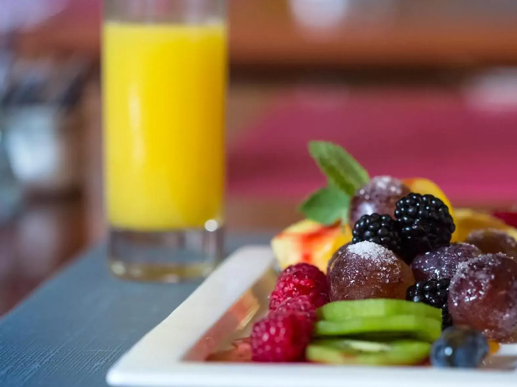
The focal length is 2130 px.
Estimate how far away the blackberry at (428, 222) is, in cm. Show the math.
Edge pixels: (410, 192), (435, 248)
Actual span: about 2.2 cm
Span in pixels = sqrt((435 - 410)^2 + (248 - 192)^2) = 61 px
Depth = focal length * actual span / span in pixels = 2130 * 2.2 / 61 = 76.8 cm
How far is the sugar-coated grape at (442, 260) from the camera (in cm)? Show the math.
Edge pixels: (413, 272), (481, 252)
Actual span: about 2.5 cm
Span in pixels = sqrt((481 - 413)^2 + (272 - 252)^2) = 71 px
Depth = focal length * actual span / span in pixels = 2130 * 2.5 / 71 = 75.0 cm
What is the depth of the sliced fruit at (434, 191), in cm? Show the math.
Edge pixels: (402, 180), (454, 212)
Actual span: about 2.4 cm
Span in pixels = sqrt((454 - 402)^2 + (212 - 180)^2) = 61 px
Depth = focal length * actual span / span in pixels = 2130 * 2.4 / 61 = 83.8 cm
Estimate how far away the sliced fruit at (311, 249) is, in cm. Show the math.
Edge pixels: (275, 235), (350, 240)
Actual span: about 2.9 cm
Span in pixels = sqrt((350 - 275)^2 + (240 - 235)^2) = 75 px
Depth = focal length * actual span / span in pixels = 2130 * 2.9 / 75 = 82.4 cm
